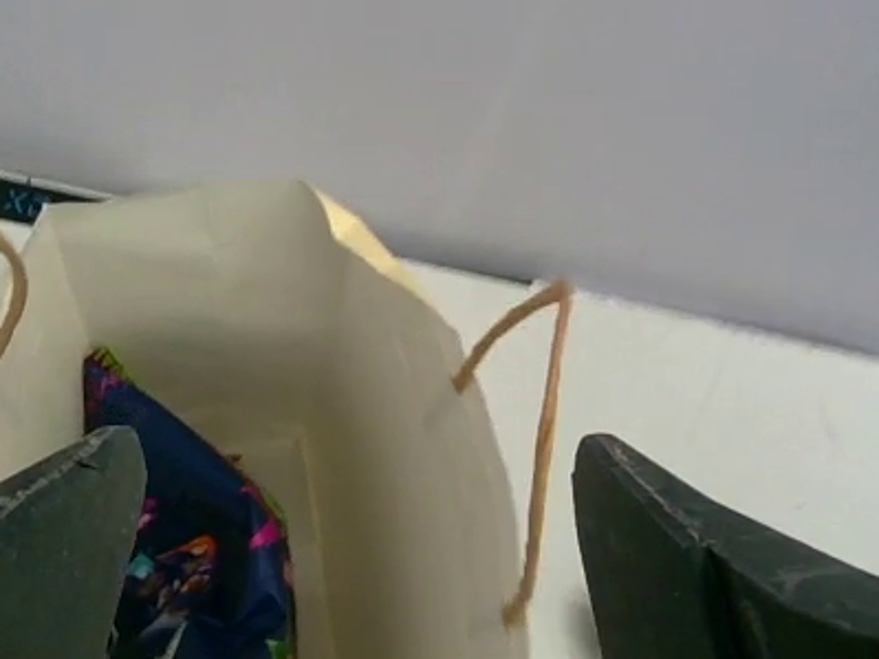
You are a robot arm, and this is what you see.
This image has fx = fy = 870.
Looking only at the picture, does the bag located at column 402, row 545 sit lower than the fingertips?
Yes.

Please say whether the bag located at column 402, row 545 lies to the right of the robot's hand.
yes

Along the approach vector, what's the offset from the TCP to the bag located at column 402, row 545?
Something like 3.4 in.

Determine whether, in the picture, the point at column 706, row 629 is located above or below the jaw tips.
The point at column 706, row 629 appears below the jaw tips in the picture.

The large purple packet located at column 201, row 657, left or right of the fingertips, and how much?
I'd say 2.3 in left.

